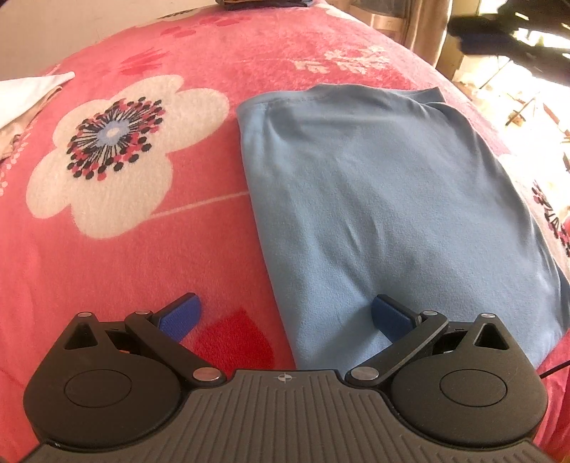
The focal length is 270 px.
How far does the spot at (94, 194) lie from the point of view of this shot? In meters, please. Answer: About 0.190 m.
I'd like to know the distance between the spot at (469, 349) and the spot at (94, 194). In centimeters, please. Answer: About 26.8 cm.
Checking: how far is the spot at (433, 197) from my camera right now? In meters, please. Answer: About 0.172 m.
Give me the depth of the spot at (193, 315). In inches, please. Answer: About 5.1 in.
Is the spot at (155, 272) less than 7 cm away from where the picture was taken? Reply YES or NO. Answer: NO.
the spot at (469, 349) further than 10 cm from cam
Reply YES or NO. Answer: NO.
